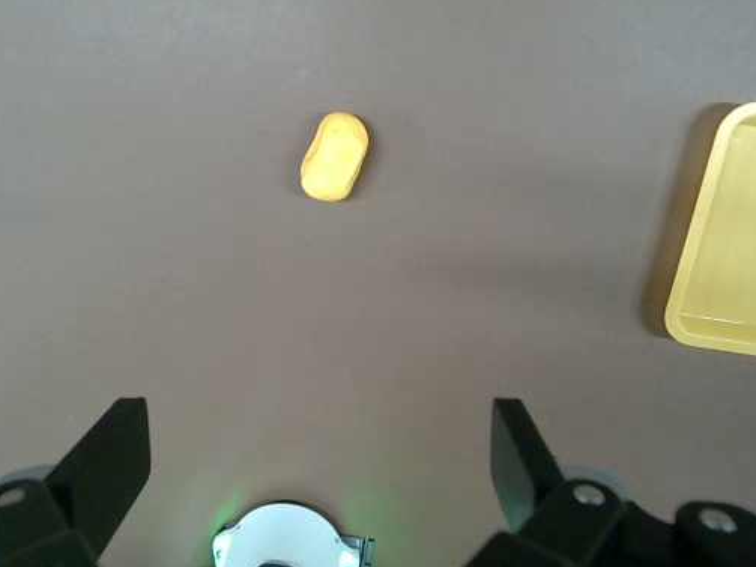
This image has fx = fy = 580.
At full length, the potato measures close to 9 centimeters.
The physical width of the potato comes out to 6 centimeters.
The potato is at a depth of 59 centimeters.
